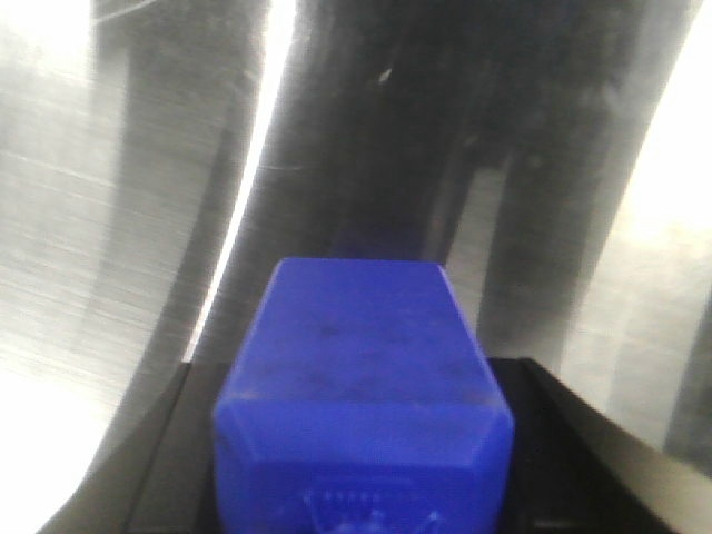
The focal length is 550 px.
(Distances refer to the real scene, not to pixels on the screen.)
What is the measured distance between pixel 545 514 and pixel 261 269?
0.13 m

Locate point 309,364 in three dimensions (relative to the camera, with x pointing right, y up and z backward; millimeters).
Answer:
(-7, -17, -80)

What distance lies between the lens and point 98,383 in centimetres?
19.4

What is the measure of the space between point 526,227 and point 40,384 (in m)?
0.17

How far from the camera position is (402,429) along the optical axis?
0.07 m

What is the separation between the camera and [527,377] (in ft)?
0.33

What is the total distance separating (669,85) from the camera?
0.16m

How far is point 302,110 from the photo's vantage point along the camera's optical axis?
17.3cm

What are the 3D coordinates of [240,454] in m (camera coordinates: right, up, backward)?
(-0.014, -0.024, -0.066)

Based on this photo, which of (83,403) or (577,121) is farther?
(83,403)

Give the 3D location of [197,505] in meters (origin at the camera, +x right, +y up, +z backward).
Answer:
(-0.020, -0.033, -0.071)

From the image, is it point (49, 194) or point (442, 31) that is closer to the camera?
point (442, 31)

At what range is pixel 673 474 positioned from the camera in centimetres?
7.0

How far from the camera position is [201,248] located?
18.6 cm

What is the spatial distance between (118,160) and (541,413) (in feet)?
0.50

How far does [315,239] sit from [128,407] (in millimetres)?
89

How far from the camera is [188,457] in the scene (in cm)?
7.9

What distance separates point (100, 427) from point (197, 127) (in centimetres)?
11.0

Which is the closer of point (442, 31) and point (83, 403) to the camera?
point (442, 31)

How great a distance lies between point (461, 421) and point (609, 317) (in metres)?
0.13

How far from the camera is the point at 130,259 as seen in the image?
0.19 meters
